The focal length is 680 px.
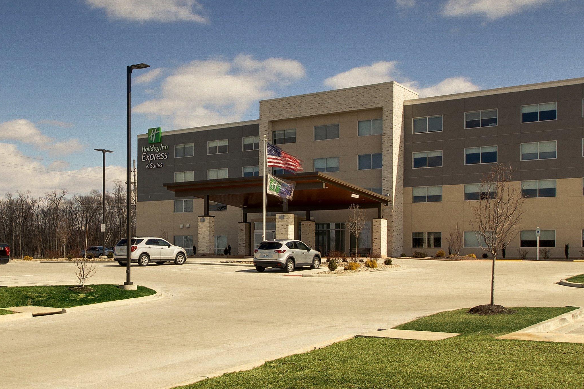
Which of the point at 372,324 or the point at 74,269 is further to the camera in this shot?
the point at 74,269

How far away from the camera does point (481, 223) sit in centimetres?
1763

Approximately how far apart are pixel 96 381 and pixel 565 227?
4809 cm

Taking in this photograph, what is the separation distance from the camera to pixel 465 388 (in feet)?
25.4

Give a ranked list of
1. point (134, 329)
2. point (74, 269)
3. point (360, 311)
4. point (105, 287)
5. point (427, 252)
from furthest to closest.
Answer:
point (427, 252) > point (74, 269) > point (105, 287) > point (360, 311) > point (134, 329)

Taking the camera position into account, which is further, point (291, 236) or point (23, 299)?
point (291, 236)

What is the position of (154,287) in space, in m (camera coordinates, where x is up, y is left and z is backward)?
(-3.50, 5.16, -25.05)

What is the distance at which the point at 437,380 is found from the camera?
321 inches

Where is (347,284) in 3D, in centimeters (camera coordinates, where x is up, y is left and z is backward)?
(-367, -218, -2847)

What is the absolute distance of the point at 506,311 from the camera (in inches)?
636

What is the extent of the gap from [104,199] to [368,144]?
22.3m

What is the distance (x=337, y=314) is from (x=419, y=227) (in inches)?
1589

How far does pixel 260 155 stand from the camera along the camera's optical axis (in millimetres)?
61806

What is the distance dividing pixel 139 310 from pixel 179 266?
21555 millimetres

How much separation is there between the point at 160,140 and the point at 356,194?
26777 mm

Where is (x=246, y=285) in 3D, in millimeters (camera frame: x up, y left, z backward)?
(-3606, 1852, -27108)

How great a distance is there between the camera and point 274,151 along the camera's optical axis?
4245cm

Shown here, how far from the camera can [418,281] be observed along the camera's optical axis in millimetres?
30150

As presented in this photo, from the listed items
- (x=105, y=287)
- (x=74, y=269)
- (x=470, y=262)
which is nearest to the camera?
(x=105, y=287)

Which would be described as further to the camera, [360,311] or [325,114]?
[325,114]

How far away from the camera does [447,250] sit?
178ft

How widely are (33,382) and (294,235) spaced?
142 feet

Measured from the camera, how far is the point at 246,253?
5727 cm
